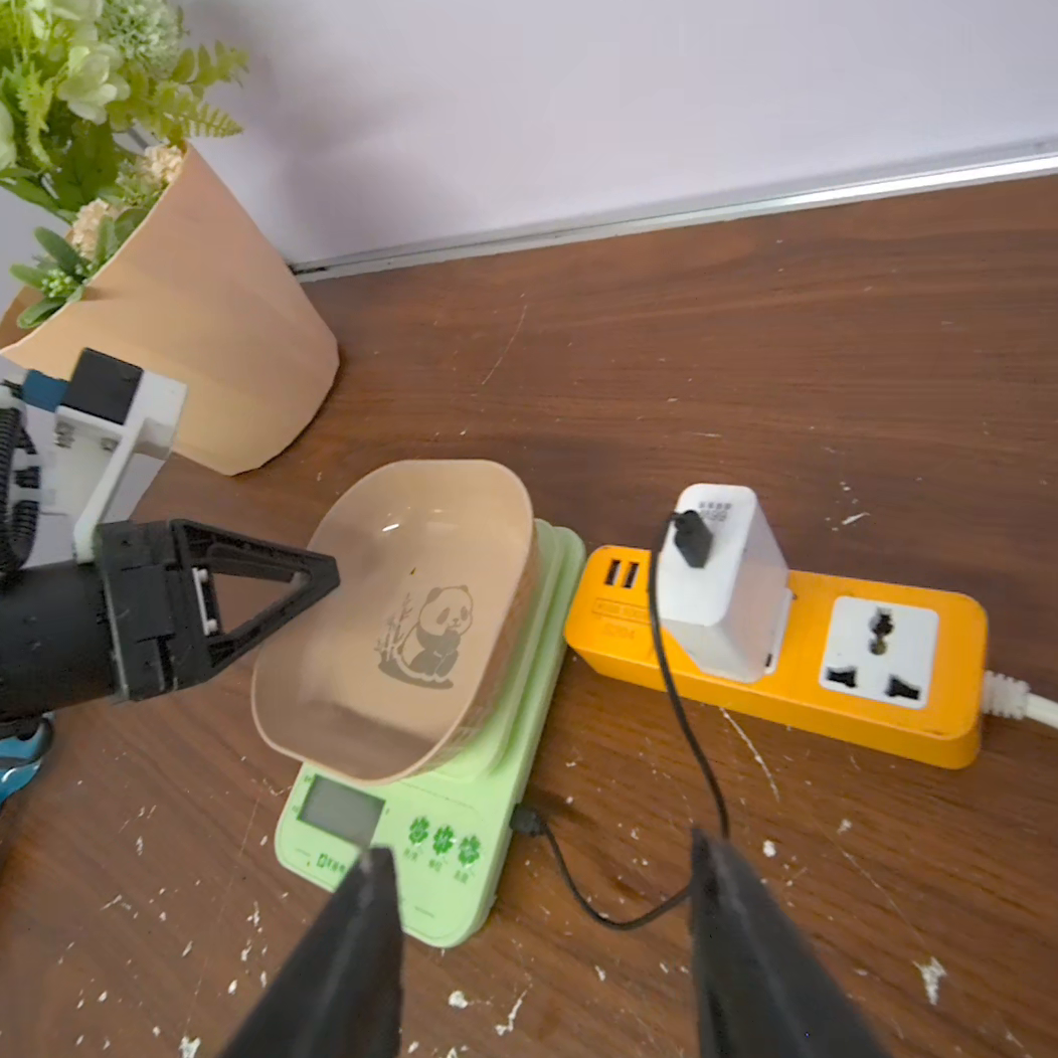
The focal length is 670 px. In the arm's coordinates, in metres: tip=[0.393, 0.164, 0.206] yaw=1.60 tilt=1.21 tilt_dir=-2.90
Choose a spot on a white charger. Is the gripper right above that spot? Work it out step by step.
White charger: at (728, 596)
Where the gripper would land: (805, 1010)
Offset right in the image ≈ 0.017 m, after correcting for the viewing angle (in raw pixels, the point is left of the landing spot)
Offset up in the image ≈ 0.096 m
Image right, in the arm's axes = (cos(yaw), sin(yaw)) = (cos(1.60), sin(1.60)) = (-0.029, 1.000)
Image up, in the arm's axes = (-sin(yaw), cos(yaw)) = (-1.000, -0.029)
Move = offset right × image right + offset up × image up = 0.017 × (-0.029, 1.000) + 0.096 × (-1.000, -0.029) = (-0.096, 0.014) m
Goal = tip + move = (0.393, 0.164) + (-0.096, 0.014) = (0.297, 0.178) m
Length of the move = √((-0.096)² + 0.014²) = 0.097 m
Lined up (within 0.02 m)? 0.097 ≥ 0.02, so no
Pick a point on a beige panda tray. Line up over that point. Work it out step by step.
Beige panda tray: at (373, 689)
Where the gripper would land: (805, 1010)
Offset right in the image ≈ -0.172 m
Offset up in the image ≈ 0.126 m
Image right, in the arm's axes = (cos(yaw), sin(yaw)) = (cos(1.60), sin(1.60)) = (-0.029, 1.000)
Image up, in the arm's axes = (-sin(yaw), cos(yaw)) = (-1.000, -0.029)
Move = offset right × image right + offset up × image up = -0.172 × (-0.029, 1.000) + 0.126 × (-1.000, -0.029) = (-0.121, -0.176) m
Goal = tip + move = (0.393, 0.164) + (-0.121, -0.176) = (0.272, -0.012) m
Length of the move = √((-0.121)² + (-0.176)²) = 0.214 m
Already lined up (within 0.02 m)? 0.214 ≥ 0.02, so no
